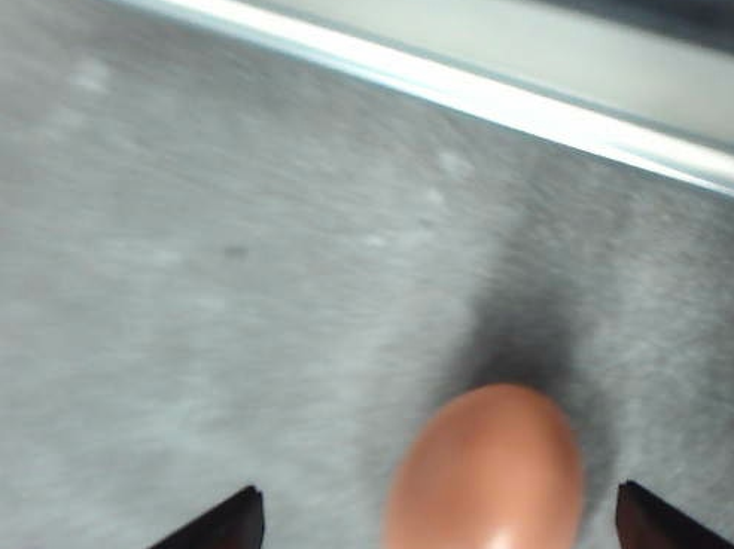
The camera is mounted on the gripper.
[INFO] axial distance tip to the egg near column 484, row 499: 1.6 cm
